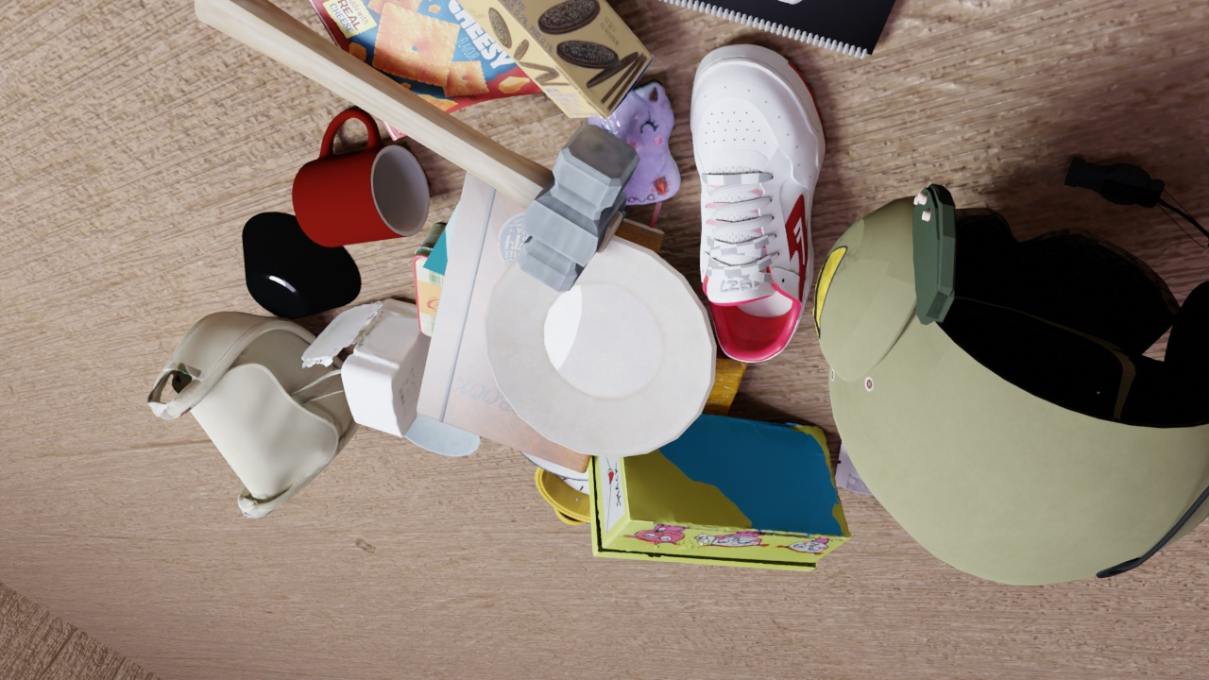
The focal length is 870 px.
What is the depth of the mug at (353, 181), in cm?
70.3
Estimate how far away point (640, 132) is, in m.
0.603
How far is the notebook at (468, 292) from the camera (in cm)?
72.1
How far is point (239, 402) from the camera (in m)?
0.816
